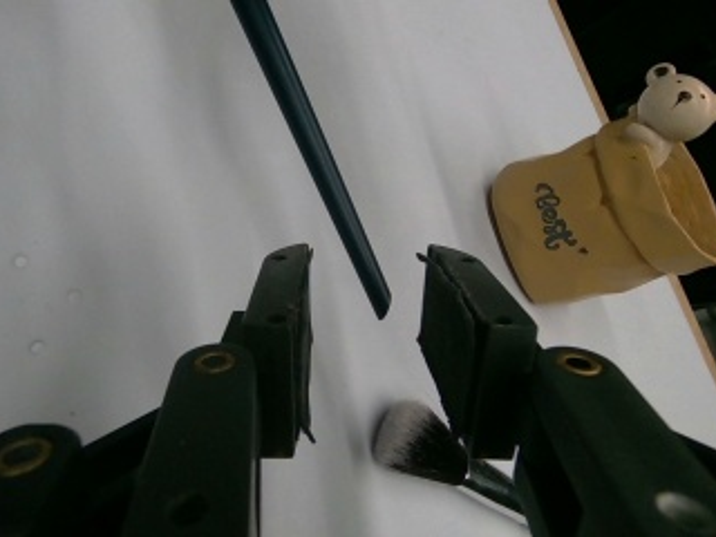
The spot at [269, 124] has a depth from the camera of 0.185 metres.
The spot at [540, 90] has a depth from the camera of 0.376 metres.
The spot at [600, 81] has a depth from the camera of 1.428 metres.
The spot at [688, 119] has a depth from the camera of 0.198 metres.
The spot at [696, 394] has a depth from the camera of 0.352 metres.
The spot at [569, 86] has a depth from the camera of 0.421 metres.
